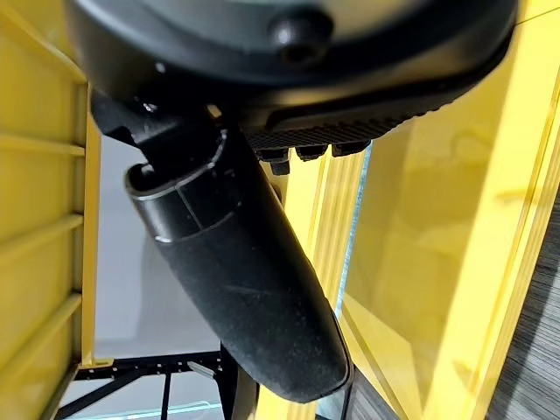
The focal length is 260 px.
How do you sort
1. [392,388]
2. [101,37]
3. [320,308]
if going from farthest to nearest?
1. [392,388]
2. [320,308]
3. [101,37]

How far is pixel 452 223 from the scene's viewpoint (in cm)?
52.4

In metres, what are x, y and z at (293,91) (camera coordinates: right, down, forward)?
(0.003, -0.024, 0.049)

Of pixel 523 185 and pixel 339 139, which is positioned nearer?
pixel 339 139

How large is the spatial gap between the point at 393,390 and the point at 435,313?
26.3cm

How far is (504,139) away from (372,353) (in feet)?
1.998

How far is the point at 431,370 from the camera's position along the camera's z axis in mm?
561

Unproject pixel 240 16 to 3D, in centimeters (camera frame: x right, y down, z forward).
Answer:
(-0.6, -3.1, 4.1)

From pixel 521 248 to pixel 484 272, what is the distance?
70 millimetres

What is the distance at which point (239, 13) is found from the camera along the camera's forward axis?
41 millimetres

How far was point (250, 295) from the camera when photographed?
6.6 cm

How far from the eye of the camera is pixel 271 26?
0.042 m

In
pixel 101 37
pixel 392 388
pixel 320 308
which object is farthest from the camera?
pixel 392 388

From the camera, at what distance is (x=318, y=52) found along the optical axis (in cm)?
4.4

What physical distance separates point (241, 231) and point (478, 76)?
0.059m

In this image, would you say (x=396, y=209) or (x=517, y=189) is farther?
(x=396, y=209)

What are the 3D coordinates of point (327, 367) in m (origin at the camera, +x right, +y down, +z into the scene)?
(0.015, 0.045, 0.079)

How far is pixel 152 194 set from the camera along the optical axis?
0.180 feet

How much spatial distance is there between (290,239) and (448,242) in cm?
57.4

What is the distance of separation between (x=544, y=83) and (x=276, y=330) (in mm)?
577

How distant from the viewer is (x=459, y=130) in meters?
0.524

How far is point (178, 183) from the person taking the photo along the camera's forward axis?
54 millimetres
